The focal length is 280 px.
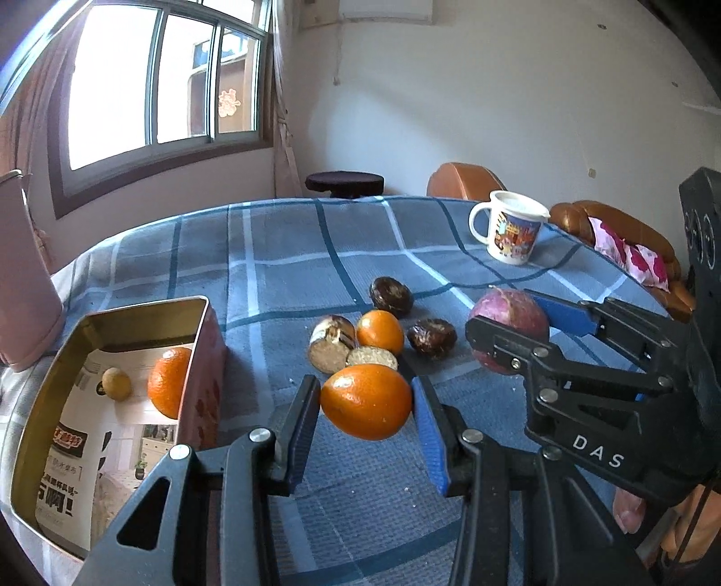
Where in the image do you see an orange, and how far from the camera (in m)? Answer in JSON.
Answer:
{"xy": [367, 402], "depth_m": 0.106}

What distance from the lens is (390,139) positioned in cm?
209.6

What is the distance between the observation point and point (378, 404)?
106 mm

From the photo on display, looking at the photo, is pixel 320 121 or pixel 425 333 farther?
pixel 320 121

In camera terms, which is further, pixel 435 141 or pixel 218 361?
pixel 435 141

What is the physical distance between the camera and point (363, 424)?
10.6cm

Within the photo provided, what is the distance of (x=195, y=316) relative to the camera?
194mm

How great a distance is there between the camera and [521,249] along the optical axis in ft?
1.205

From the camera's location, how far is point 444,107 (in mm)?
1827

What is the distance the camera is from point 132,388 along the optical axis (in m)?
0.158

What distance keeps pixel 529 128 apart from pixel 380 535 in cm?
280.7

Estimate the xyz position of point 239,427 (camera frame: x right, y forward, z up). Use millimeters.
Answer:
(-79, 152, -74)

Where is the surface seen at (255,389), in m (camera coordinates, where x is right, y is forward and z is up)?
(-0.075, 0.178, -0.055)

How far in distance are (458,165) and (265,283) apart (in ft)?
4.673

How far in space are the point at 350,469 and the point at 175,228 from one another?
1.208ft

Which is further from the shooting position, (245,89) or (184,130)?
(245,89)

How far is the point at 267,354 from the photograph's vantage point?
20.5 cm

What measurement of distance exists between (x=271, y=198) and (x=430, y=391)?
246.5 centimetres
